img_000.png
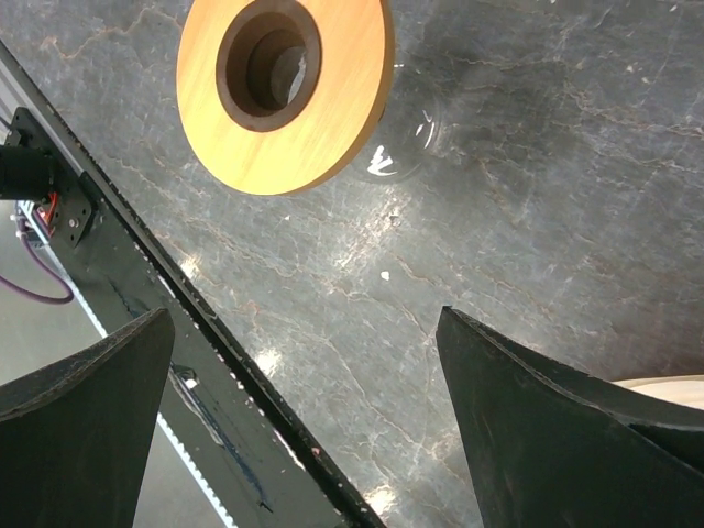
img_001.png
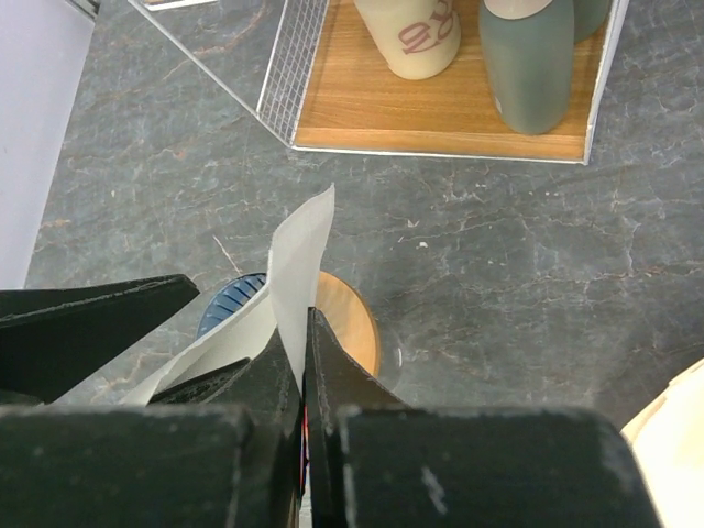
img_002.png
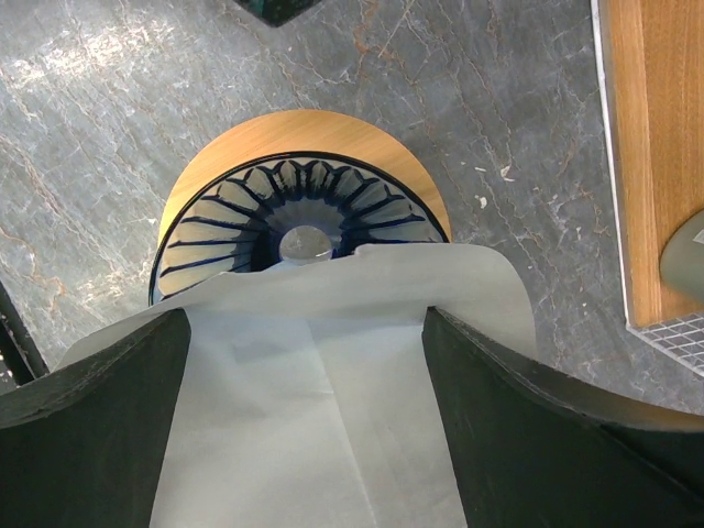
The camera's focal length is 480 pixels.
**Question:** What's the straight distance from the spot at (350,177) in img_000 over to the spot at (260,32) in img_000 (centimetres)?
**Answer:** 15.4 cm

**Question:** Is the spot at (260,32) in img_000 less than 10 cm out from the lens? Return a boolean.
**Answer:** false

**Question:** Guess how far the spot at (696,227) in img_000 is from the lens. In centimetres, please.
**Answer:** 27.3 cm

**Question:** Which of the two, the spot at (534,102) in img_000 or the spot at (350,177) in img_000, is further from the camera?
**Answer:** the spot at (350,177) in img_000

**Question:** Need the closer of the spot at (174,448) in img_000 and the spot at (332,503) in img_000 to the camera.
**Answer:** the spot at (332,503) in img_000

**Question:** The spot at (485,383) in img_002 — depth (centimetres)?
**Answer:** 10.2 cm

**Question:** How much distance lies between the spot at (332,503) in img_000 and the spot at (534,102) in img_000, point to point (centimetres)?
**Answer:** 34.3 cm

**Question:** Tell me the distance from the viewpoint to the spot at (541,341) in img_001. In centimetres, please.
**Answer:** 41.5 cm

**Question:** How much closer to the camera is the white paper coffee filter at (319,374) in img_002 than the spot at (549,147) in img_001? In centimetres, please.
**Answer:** 28.9 cm

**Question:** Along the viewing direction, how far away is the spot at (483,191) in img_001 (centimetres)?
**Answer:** 45.8 cm

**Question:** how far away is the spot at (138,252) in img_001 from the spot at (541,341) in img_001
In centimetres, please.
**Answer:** 49.1 cm

